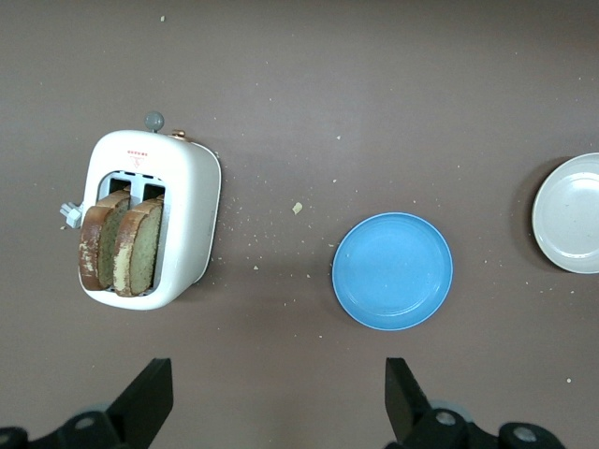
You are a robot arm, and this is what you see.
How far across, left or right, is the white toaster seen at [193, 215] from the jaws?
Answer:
left 12.9cm
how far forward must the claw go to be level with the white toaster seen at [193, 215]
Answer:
30.1cm
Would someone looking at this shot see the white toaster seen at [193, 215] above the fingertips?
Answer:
yes
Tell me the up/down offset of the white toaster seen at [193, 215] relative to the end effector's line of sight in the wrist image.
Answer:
up 5.2cm
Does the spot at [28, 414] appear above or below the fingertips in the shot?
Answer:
below
